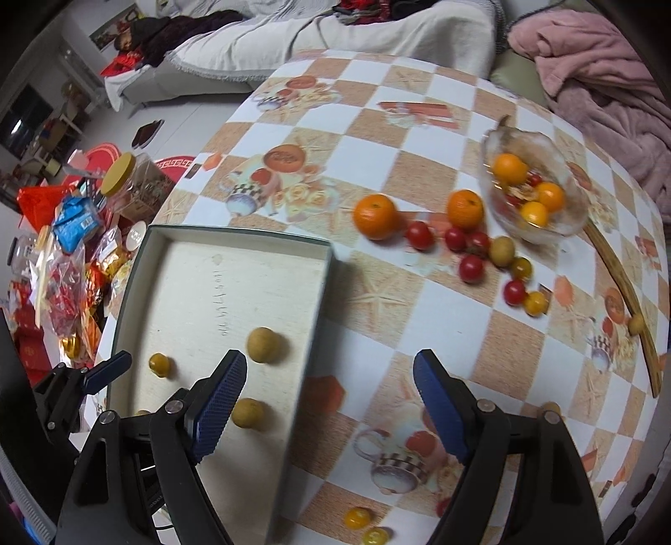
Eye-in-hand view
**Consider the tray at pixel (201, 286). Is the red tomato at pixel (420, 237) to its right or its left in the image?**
right

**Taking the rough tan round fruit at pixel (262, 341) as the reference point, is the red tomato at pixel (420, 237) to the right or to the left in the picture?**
right

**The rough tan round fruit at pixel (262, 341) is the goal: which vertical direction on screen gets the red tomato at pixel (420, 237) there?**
down

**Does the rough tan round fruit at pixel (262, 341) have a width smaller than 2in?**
Yes

